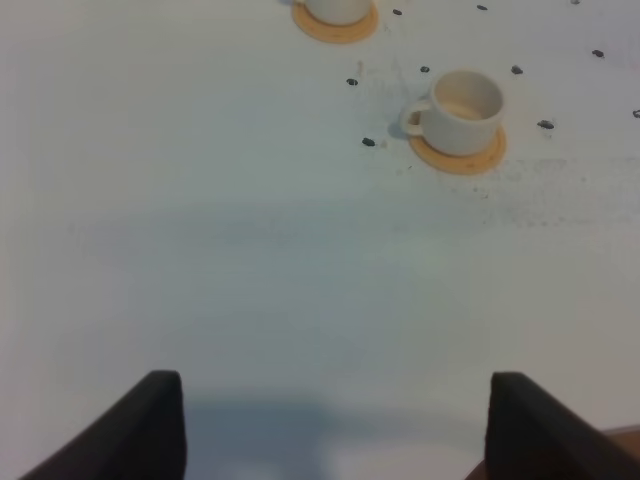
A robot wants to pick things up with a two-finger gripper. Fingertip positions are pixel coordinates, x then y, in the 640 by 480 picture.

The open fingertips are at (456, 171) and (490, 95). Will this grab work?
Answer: Yes

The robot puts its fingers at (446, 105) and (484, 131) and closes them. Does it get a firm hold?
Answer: No

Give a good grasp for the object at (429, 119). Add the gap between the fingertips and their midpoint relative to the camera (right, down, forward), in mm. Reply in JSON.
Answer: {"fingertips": [[400, 109], [507, 146]], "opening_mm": 79, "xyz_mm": [95, -77, 432]}

